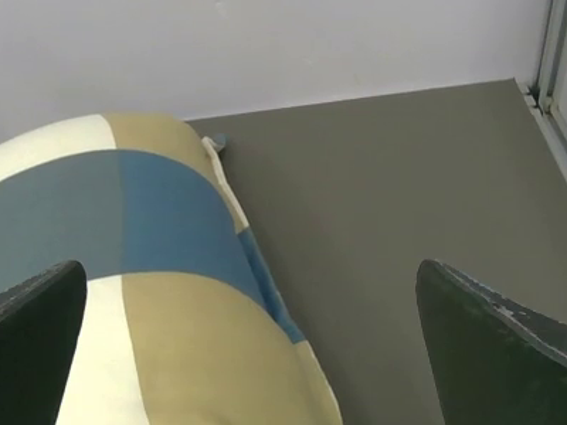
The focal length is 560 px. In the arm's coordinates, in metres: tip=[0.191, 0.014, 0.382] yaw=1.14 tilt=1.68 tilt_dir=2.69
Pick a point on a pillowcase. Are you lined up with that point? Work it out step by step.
Pillowcase: pixel (150, 318)
Spot straight below the gripper: below the picture
Offset right in the picture ≈ -0.098 m
Offset up in the picture ≈ 0.117 m
Picture right, in the arm's axes = (cos(yaw), sin(yaw)) = (cos(1.14), sin(1.14)) = (0.418, 0.909)
Picture up, in the arm's axes = (-sin(yaw), cos(yaw)) = (-0.909, 0.418)
Move = offset right × picture right + offset up × picture up = -0.098 × (0.418, 0.909) + 0.117 × (-0.909, 0.418) = (-0.147, -0.040) m
Target = tip + move = (0.191, 0.014) + (-0.147, -0.040) = (0.044, -0.026) m
Length of the move = √((-0.147)² + (-0.040)²) = 0.152 m
Lined up (within 0.02 m)? 0.152 ≥ 0.02, so no
